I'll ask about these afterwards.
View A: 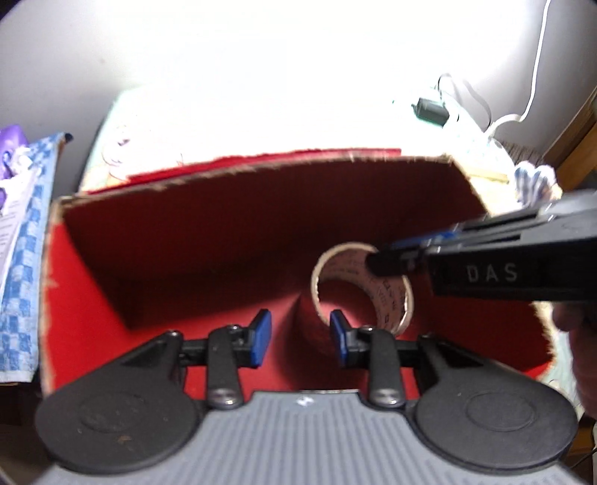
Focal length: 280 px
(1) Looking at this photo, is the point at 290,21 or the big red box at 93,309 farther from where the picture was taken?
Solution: the point at 290,21
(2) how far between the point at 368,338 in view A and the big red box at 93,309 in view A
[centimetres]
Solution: 17.5 cm
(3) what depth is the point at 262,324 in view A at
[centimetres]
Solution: 12.2 cm
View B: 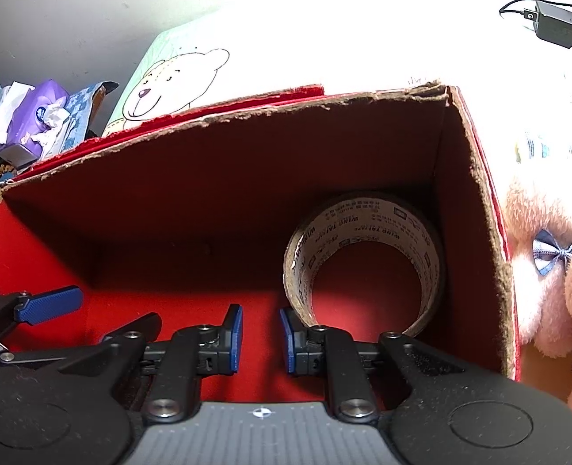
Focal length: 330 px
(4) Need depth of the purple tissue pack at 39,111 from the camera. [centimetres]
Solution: 44.5 cm
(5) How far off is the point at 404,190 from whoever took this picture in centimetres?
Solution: 17.0 cm
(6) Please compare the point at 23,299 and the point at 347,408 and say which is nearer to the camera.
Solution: the point at 347,408
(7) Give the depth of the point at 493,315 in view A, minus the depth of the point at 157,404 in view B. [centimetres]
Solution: 13.3 cm
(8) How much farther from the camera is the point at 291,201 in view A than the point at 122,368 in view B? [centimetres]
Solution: 12.9 cm
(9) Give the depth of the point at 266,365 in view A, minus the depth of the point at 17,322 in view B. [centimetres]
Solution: 8.1 cm
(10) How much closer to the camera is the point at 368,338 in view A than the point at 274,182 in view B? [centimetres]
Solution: 6.8 cm
